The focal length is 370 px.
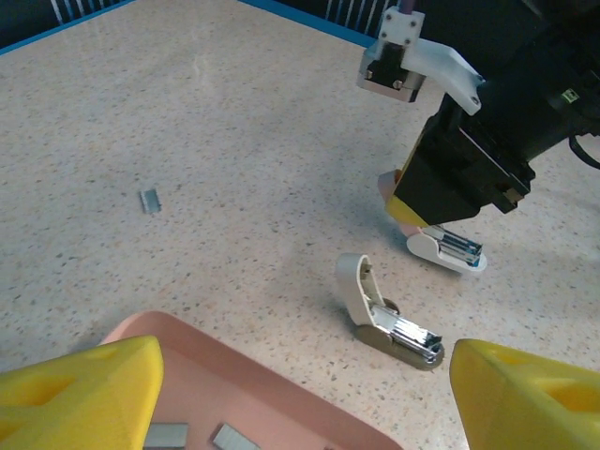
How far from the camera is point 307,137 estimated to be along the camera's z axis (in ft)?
1.325

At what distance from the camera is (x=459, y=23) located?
54.4 centimetres

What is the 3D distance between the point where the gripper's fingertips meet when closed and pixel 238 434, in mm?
154

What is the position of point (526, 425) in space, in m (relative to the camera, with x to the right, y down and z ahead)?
(0.040, 0.035, 0.063)

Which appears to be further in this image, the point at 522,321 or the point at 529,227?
the point at 529,227

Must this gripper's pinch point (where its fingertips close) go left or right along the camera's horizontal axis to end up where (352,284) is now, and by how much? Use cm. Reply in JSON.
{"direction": "right", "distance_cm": 3.1}

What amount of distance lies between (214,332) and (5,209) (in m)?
0.198

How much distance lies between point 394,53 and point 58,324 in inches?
10.77

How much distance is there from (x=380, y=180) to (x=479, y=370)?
0.761 ft

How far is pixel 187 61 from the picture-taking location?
0.462m

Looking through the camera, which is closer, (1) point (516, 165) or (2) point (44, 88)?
(1) point (516, 165)

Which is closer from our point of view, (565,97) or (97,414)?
(97,414)

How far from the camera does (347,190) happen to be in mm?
362

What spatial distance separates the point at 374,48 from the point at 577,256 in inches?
11.80

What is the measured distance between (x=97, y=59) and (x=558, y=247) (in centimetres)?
55.3

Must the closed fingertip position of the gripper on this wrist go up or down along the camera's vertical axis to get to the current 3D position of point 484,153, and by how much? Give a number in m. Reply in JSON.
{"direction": "up", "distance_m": 0.076}

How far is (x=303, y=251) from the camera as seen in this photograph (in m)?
0.307

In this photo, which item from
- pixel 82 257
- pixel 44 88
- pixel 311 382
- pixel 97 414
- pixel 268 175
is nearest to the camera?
pixel 97 414

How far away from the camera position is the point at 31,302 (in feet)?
0.807

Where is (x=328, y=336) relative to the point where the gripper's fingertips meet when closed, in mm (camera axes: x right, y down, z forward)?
(20, 47, 172)

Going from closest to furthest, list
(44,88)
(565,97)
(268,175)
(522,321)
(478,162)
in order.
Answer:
1. (565,97)
2. (478,162)
3. (522,321)
4. (268,175)
5. (44,88)

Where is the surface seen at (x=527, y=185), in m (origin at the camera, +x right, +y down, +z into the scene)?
(0.134, -0.023, 0.213)

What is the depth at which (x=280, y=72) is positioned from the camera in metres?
0.480

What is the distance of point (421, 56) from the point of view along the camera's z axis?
0.208m

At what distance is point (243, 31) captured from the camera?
21.10 inches

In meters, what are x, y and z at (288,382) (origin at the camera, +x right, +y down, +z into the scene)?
(-0.007, 0.094, 0.218)

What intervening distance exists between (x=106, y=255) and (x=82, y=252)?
18mm
